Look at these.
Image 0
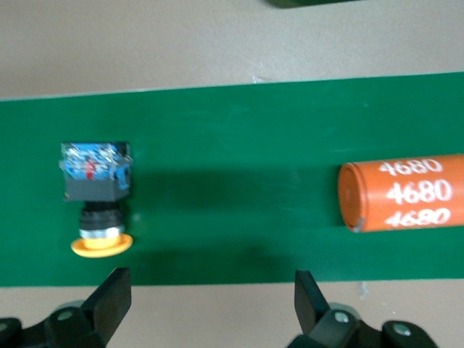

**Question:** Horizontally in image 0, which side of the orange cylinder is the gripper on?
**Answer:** left

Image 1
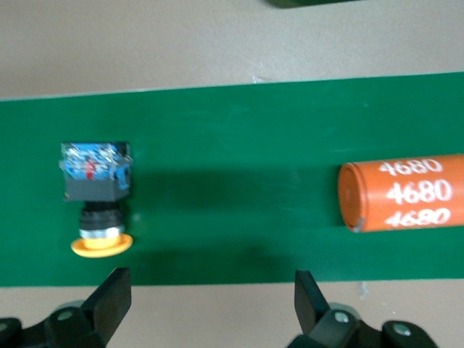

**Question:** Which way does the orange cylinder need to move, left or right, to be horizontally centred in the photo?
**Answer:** left

